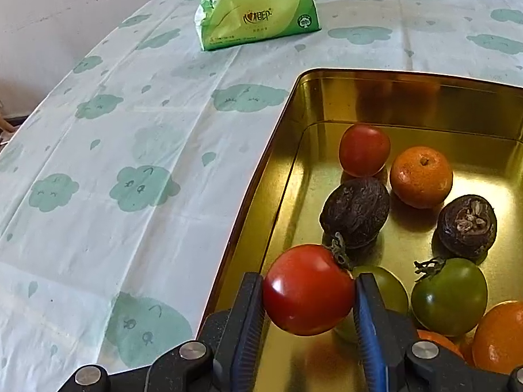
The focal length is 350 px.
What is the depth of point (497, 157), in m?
0.227
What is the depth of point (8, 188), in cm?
27.0
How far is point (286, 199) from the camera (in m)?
0.221
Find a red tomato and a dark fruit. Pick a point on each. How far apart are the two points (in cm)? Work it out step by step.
Red tomato: at (306, 291), depth ~ 10.7 cm
Dark fruit: at (466, 226), depth ~ 17.3 cm
Difference across the image ~ 8.5 cm
Depth difference = 17.3 - 10.7 = 6.6 cm
Straight-line distance = sqrt(difference across the image**2 + depth difference**2) = sqrt(8.5**2 + 6.6**2) = 10.8 cm
